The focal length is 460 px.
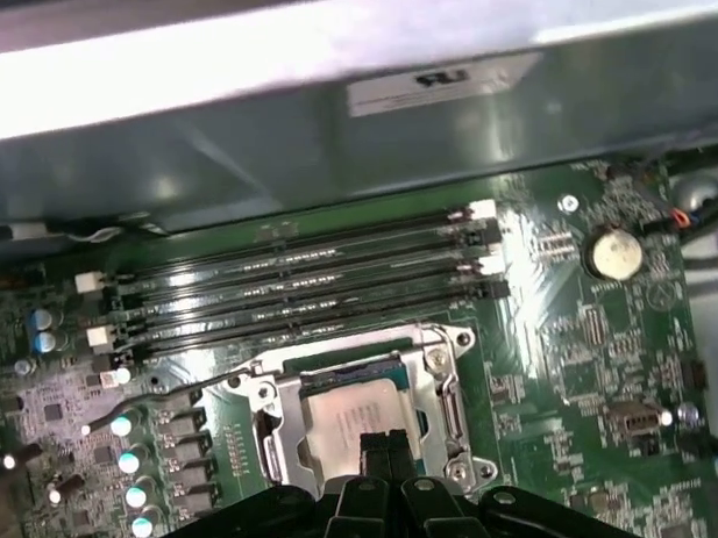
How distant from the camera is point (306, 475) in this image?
17.3 centimetres

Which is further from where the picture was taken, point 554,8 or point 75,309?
point 75,309

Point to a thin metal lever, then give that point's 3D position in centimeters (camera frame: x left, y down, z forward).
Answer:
(162, 397), at (7.8, 5.1, 18.1)

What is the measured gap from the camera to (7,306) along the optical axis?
18.4 cm

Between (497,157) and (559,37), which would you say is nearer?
(559,37)

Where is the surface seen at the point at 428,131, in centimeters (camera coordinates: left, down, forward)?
(-1.6, -3.1, 10.6)

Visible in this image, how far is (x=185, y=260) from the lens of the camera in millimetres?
183

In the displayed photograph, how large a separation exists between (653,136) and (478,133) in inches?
3.63

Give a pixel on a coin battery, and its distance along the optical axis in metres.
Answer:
[613, 253], 0.183 metres

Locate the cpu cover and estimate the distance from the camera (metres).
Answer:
(447,395), 0.183 metres

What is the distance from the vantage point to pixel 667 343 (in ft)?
0.624

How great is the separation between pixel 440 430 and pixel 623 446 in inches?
3.12

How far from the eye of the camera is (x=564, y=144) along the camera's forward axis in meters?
0.152

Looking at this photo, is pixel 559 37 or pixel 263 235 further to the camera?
pixel 263 235

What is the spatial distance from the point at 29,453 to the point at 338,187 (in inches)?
6.35

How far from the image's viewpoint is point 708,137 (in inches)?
7.79

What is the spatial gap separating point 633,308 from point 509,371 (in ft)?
0.190

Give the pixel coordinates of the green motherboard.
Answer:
(569, 371)

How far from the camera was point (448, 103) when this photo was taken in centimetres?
8.7

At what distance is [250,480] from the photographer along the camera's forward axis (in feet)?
0.613

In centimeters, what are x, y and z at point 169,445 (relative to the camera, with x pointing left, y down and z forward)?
(7.7, 7.2, 18.6)
